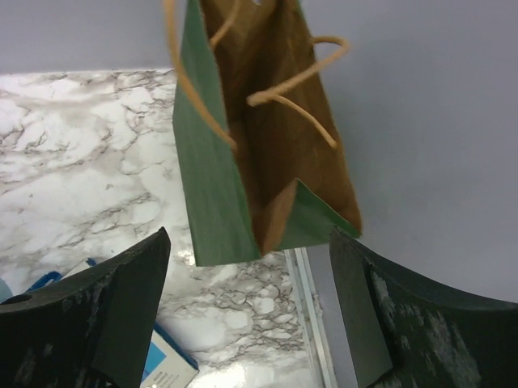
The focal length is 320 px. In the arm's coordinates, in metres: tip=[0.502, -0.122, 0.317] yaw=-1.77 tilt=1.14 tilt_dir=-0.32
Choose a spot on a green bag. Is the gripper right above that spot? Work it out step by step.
Green bag: pixel (244, 217)
Going straight down, the gripper lands at: (218, 254)
Offset right in the image ≈ 0.005 m
Offset up in the image ≈ 0.015 m
Image right, in the arm's axes = (cos(yaw), sin(yaw)) = (cos(-1.77), sin(-1.77)) = (-0.198, -0.980)
Image up, in the arm's axes = (-sin(yaw), cos(yaw)) = (0.980, -0.198)
Move = offset right * image right + offset up * image up = 0.005 * (-0.198, -0.980) + 0.015 * (0.980, -0.198) = (0.014, -0.008) m
New position = tip + move = (0.502, -0.122) + (0.014, -0.008) = (0.516, -0.130) m
Distance to move = sqrt(0.014^2 + (-0.008)^2) = 0.016 m
Lined up (within 0.02 m)? 0.016 < 0.02, so yes
